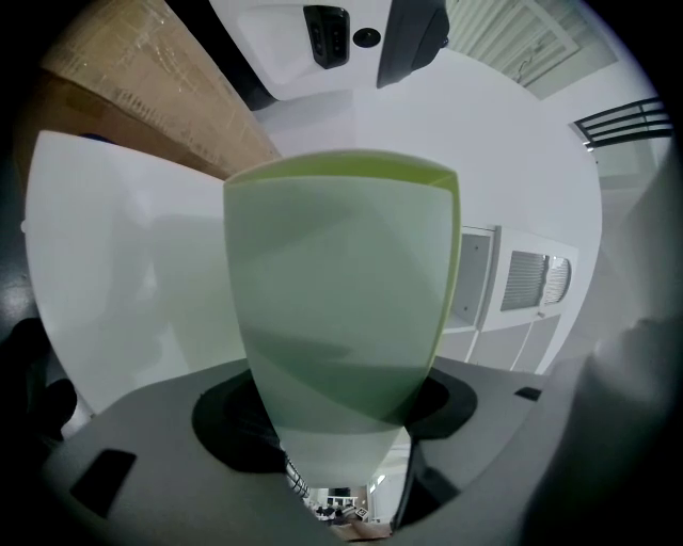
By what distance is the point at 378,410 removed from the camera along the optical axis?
6.0cm

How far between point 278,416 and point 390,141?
0.776 m

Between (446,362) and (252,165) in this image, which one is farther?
(252,165)

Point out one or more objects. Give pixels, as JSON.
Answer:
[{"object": "folder", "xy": [343, 278]}]

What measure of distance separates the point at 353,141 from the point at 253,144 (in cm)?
42.4

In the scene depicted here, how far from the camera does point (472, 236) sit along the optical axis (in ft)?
1.246

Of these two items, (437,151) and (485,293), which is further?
(437,151)

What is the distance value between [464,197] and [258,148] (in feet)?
2.471

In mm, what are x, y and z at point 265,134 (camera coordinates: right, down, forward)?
(-173, -323, 288)

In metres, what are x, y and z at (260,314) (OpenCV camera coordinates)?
(-0.028, 0.015, 0.054)

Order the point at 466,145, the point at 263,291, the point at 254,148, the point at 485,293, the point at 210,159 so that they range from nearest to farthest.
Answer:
the point at 263,291 → the point at 210,159 → the point at 254,148 → the point at 485,293 → the point at 466,145

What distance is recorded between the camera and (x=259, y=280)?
0.171 feet

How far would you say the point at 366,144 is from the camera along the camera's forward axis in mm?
518

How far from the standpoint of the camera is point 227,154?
0.199 m

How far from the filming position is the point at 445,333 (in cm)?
38.7

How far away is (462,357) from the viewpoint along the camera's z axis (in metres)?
0.418

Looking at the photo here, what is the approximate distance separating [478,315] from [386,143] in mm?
676

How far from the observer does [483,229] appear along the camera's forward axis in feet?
1.044
